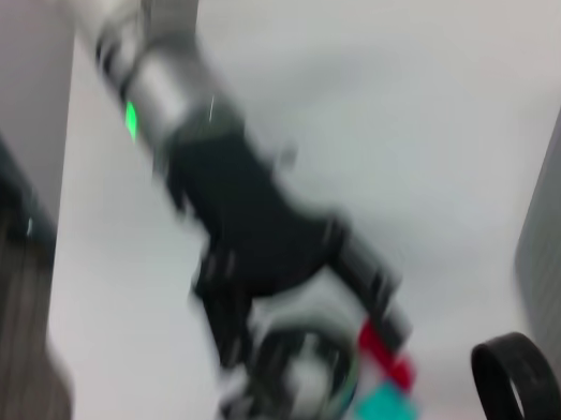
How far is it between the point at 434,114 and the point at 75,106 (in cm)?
32.0

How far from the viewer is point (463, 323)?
44.3cm

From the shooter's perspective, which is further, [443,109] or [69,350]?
[443,109]

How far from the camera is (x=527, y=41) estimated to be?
1.940 ft

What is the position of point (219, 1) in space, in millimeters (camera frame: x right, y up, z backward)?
(-62, 210, -664)

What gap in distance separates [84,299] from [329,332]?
7.53 inches

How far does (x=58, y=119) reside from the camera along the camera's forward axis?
87.8 centimetres

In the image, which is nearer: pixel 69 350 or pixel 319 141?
pixel 69 350

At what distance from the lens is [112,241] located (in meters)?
0.507

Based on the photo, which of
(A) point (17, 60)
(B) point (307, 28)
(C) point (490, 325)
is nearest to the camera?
(C) point (490, 325)

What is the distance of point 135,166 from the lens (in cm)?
55.0

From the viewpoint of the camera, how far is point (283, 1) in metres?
0.655

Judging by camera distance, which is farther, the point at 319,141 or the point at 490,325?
the point at 319,141

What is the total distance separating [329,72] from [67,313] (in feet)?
1.007

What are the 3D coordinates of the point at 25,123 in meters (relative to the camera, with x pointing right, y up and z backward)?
(-0.342, 0.115, -0.879)

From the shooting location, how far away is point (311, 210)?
50.9 centimetres

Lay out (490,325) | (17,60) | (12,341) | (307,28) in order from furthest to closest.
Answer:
(12,341) → (17,60) → (307,28) → (490,325)

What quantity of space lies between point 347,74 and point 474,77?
111 mm

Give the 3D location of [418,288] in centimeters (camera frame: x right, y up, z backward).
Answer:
(9.8, -5.6, -46.1)

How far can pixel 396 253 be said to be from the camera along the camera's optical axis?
47.9 centimetres

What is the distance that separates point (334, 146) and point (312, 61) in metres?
0.104

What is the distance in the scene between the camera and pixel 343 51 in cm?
60.7

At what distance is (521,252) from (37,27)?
1.939 ft
